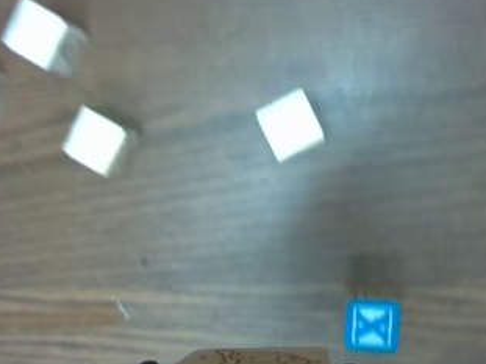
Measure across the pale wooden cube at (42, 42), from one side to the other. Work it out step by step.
Physical size ≈ 3.2 cm
Edges: (32, 61), (58, 15)
Size in pixels = √((58 − 32)² + (61 − 15)²) = 53 px
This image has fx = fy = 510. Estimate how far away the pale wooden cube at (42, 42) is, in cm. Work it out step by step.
Distance = focal length × physical size / size in pixels = 510 × 3.2 / 53 = 30.8 cm
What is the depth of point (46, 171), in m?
0.339
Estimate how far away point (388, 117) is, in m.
0.311
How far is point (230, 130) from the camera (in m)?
0.322
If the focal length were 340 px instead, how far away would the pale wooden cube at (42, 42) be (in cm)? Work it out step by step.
Distance = focal length × physical size / size in pixels = 340 × 3.2 / 53 = 20.5 cm
